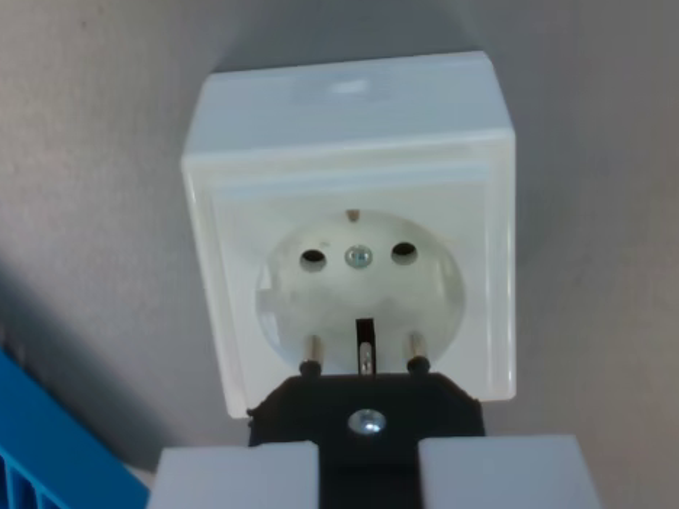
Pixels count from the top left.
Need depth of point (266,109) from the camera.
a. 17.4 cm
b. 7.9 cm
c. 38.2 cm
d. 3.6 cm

a. 17.4 cm

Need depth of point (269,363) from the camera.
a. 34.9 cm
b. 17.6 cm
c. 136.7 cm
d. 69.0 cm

b. 17.6 cm

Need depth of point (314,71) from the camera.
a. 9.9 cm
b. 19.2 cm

b. 19.2 cm

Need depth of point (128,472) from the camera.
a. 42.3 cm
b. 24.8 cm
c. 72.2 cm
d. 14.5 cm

b. 24.8 cm

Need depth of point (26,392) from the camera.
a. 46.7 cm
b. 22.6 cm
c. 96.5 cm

b. 22.6 cm

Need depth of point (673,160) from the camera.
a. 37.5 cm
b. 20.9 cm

b. 20.9 cm

